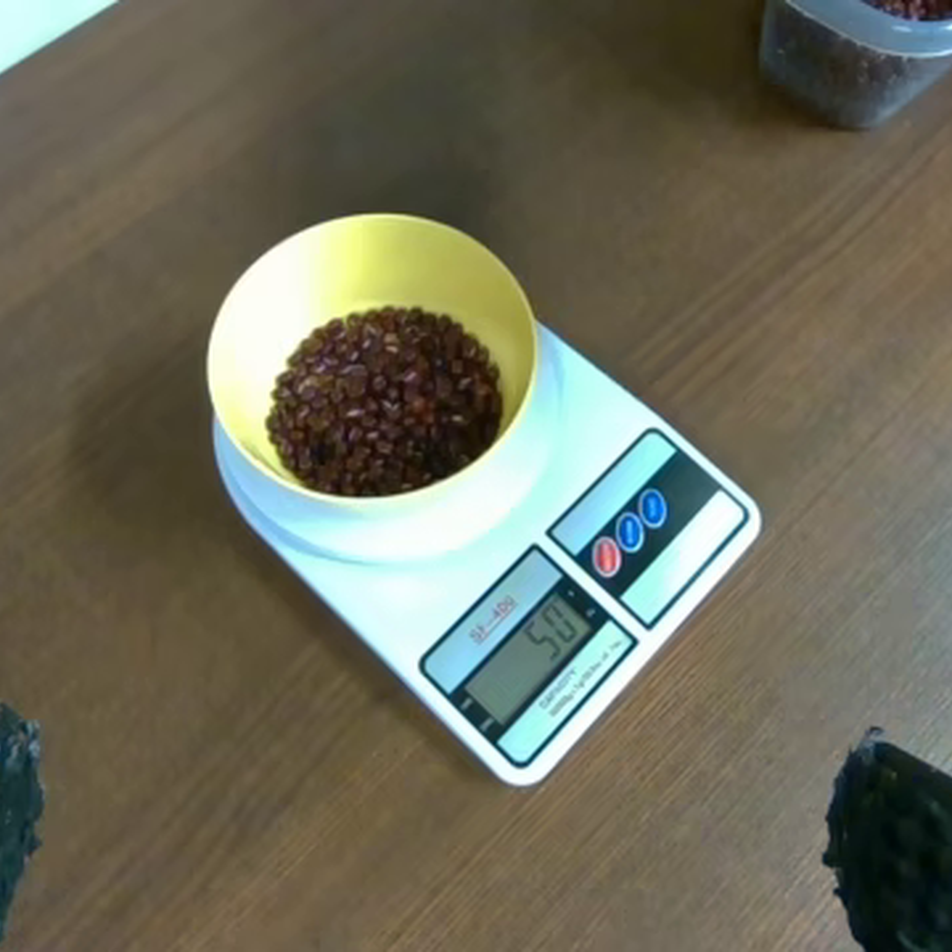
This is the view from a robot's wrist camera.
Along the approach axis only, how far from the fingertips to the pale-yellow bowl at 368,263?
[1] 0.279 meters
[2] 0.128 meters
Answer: [1]
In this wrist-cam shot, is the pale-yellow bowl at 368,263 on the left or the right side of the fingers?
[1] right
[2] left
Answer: [2]
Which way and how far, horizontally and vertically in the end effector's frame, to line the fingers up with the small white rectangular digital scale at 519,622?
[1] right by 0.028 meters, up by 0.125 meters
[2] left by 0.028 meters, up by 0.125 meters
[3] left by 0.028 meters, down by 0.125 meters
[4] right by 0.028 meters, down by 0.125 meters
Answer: [4]
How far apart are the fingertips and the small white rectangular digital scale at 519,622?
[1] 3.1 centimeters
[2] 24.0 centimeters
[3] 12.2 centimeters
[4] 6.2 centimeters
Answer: [2]
